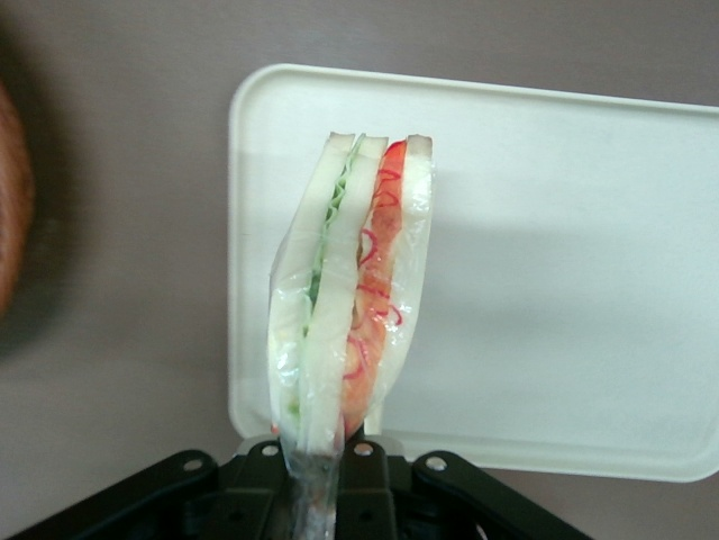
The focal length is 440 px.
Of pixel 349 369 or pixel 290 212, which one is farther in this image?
pixel 290 212

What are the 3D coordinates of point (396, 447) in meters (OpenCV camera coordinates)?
(0.010, 0.050, 0.126)

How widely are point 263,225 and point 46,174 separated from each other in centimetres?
14.2

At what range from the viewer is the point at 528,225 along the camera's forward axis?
0.286 metres

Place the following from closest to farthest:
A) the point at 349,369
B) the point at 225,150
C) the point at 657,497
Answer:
the point at 349,369 → the point at 225,150 → the point at 657,497

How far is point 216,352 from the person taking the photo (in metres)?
0.317

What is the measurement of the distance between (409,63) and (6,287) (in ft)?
0.867

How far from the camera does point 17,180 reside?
0.228 meters

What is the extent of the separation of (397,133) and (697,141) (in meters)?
0.187

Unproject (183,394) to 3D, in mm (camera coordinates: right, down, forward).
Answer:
(-135, 89, 328)

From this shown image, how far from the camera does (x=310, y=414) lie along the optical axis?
12.3 centimetres

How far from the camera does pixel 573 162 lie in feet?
0.899

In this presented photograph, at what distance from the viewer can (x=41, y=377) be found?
32.3cm

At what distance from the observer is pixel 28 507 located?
0.360 m

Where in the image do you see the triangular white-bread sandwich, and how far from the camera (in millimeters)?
(349, 291), 137 millimeters

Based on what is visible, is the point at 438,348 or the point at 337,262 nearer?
the point at 337,262

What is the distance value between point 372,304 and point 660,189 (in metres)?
0.243

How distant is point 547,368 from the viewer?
12.48 inches
